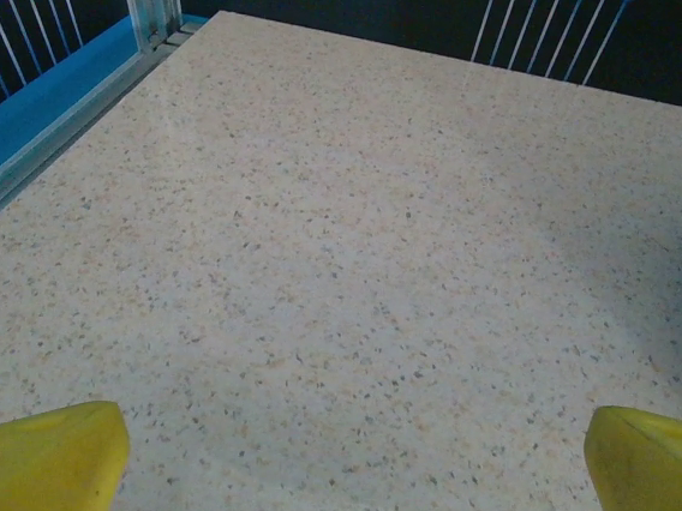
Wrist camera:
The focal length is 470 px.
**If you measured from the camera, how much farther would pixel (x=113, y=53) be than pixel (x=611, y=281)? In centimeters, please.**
Roughly 16.3 centimetres

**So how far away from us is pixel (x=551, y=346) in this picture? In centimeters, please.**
Roughly 23.4 centimetres

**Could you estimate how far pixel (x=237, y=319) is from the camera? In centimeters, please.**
Roughly 22.5 centimetres

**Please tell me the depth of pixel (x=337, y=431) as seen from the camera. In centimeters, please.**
Roughly 19.3 centimetres

